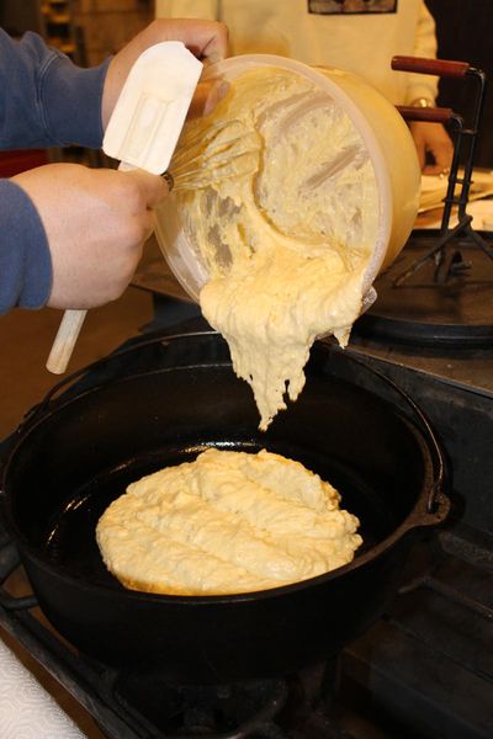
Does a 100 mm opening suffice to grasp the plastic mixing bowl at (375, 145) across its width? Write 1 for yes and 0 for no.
0

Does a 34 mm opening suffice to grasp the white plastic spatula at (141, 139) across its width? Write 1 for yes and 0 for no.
0

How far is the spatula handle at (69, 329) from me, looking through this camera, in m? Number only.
0.93

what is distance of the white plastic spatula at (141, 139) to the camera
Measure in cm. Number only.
86

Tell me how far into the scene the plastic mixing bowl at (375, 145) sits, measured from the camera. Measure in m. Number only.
0.91

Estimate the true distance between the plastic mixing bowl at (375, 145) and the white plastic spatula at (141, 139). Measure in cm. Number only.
21

